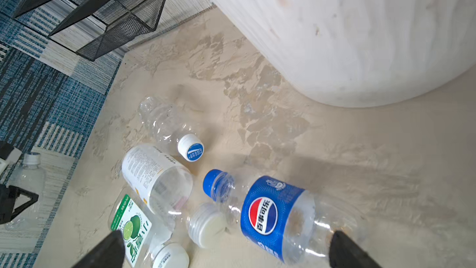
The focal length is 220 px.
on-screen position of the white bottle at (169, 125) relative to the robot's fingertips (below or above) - above
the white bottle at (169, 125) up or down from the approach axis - down
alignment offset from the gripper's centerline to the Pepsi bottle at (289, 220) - right: 4.5 centimeters, down: 5.1 centimeters
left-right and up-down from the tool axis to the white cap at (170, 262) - left: 6.6 centimeters, down: 16.1 centimeters
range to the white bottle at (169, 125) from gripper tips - 24.4 centimeters
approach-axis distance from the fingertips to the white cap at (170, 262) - 9.3 centimeters
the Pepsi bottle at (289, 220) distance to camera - 16.7 centimeters
